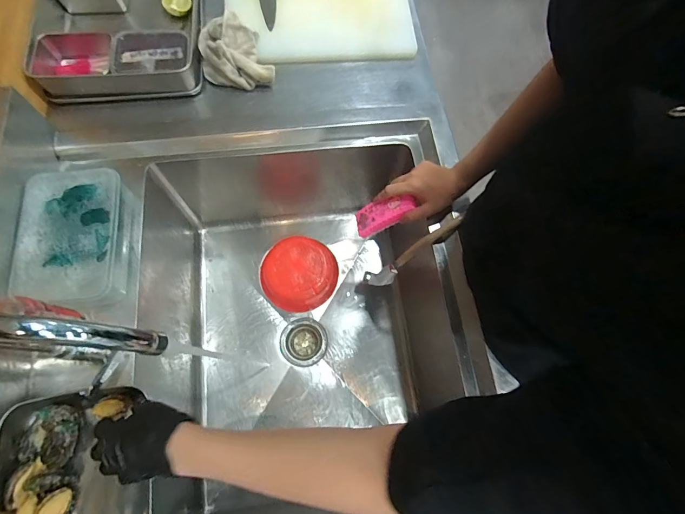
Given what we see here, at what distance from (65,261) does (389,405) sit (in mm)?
679

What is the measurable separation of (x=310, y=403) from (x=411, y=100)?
69.9 cm

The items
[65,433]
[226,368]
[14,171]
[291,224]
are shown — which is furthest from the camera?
[291,224]

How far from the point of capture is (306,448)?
352mm

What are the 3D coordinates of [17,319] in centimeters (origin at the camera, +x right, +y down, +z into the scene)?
(-23.5, 4.5, 25.8)

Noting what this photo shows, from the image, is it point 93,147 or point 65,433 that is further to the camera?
point 93,147

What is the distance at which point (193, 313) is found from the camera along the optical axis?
874 millimetres

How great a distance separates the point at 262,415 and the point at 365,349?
28.0 cm

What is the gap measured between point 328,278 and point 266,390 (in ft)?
0.98

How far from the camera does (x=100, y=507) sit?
20.65 inches

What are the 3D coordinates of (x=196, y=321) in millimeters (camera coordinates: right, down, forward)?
(-356, 158, 869)

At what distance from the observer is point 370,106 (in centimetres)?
71.6

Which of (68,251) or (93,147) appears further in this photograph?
(93,147)

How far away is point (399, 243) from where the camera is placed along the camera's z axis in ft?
3.25

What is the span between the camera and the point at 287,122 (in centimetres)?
69.3

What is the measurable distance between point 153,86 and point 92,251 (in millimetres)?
346

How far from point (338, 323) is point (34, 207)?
2.050ft

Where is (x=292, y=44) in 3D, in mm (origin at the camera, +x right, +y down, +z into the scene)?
(-104, -449, 750)

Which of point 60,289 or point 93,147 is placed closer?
point 60,289

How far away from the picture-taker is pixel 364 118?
702mm

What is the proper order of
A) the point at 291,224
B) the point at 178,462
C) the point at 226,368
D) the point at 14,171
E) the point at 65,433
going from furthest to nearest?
the point at 291,224, the point at 226,368, the point at 14,171, the point at 65,433, the point at 178,462

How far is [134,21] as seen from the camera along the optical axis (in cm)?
77.4

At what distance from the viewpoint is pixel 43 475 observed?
472 millimetres
